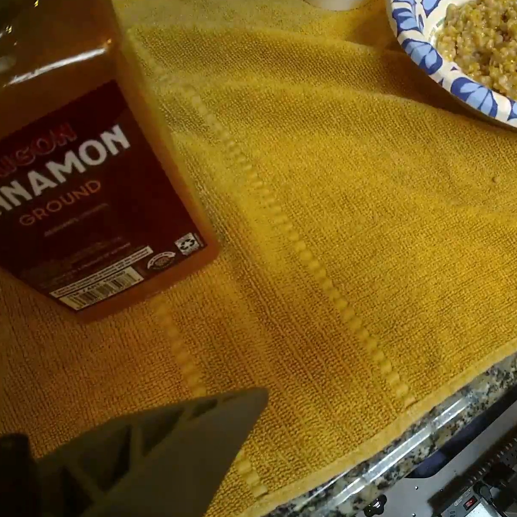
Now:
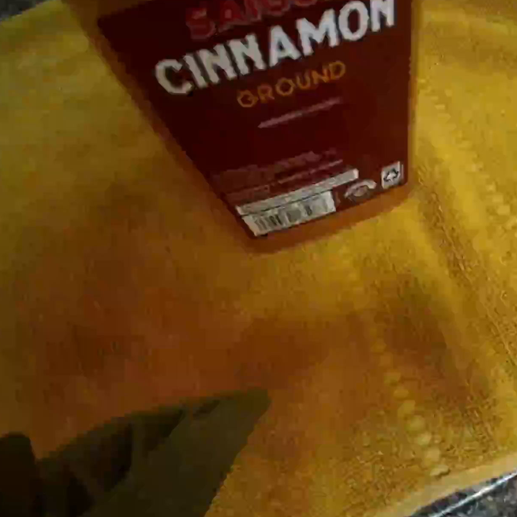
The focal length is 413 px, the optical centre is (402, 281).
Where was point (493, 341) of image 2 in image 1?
[299, 373]
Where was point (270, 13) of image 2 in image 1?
[22, 165]
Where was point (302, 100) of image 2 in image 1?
[73, 211]
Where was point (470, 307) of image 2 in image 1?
[278, 347]
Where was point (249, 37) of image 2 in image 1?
[13, 182]
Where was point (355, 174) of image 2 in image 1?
[149, 250]
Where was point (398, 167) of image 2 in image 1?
[191, 237]
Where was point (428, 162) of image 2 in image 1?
[234, 222]
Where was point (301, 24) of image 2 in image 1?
[49, 165]
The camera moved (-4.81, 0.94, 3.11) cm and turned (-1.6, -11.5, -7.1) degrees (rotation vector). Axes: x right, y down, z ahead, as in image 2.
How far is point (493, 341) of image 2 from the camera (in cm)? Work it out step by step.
Match in image 1: (299, 373)
Lens distortion: small
With the camera's turn undone = (299, 373) rotated by (1.6, 11.5, 7.1) degrees = (375, 350)
Parallax in x = 375 - 493 = -118 px
Pixels from centre = 375 - 402 = -27 px
Depth = (focal length * move right - pixels from centre * move ahead) / parallax = (413 * (-4.81) - (-27) * 3.11) / (-118) = (-1986.53 - (-83.97)) / (-118) = -1902.56 / (-118) = 16.1 cm
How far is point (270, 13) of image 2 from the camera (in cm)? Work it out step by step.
Match in image 1: (22, 165)
Lens distortion: too large to triangulate
Depth ≈ 7.7 cm
